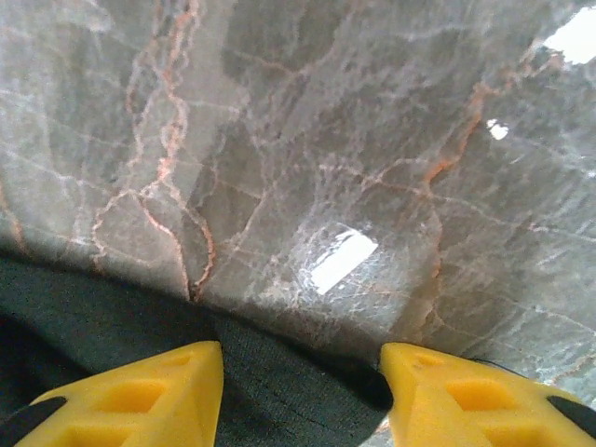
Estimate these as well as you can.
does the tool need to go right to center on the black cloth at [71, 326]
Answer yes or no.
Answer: No.
